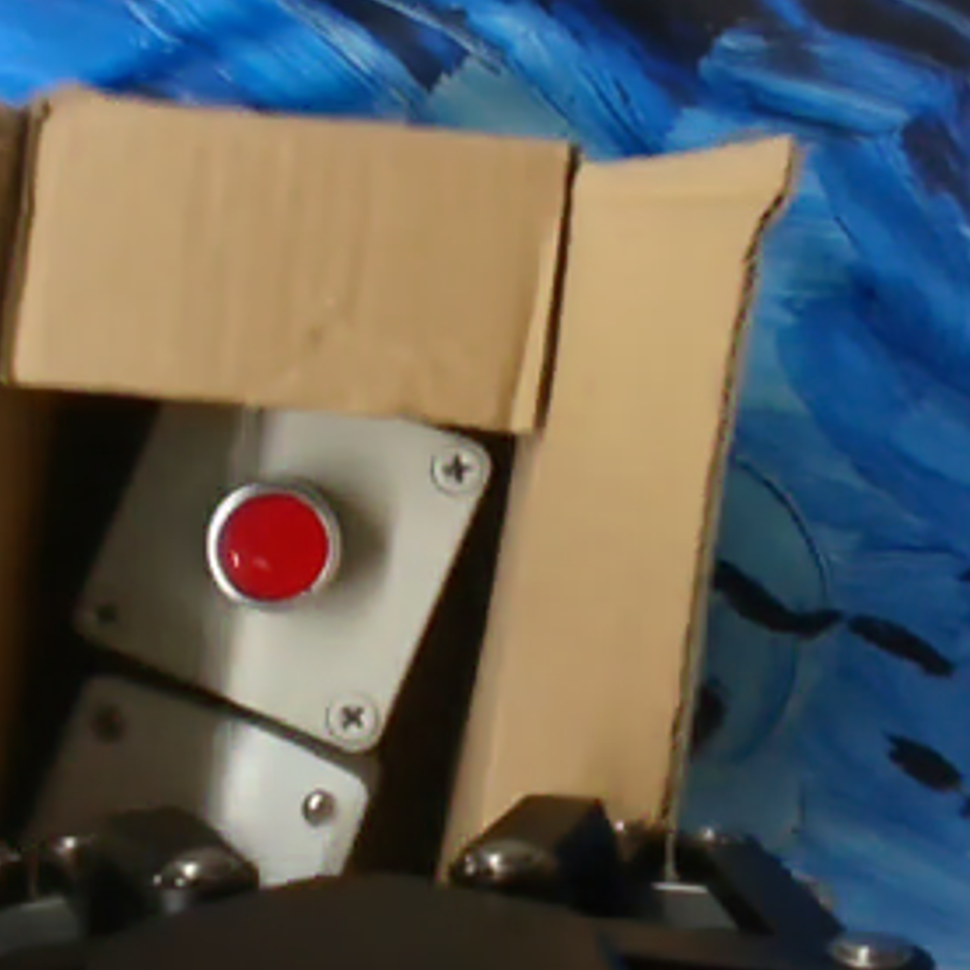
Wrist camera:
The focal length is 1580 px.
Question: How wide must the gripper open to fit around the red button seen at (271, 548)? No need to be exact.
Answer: Just about 28 mm.

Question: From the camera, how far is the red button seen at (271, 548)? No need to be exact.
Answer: That's 336 mm.

